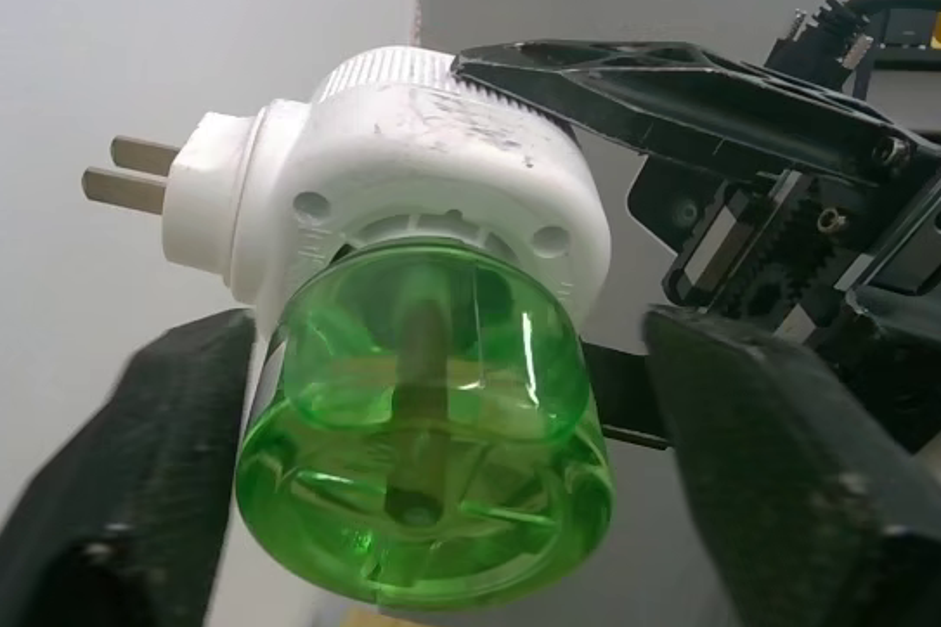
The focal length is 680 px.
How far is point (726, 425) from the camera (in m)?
0.08
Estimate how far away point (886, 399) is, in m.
0.12
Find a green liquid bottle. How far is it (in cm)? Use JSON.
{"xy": [423, 463], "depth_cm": 7.7}
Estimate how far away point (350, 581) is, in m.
0.09
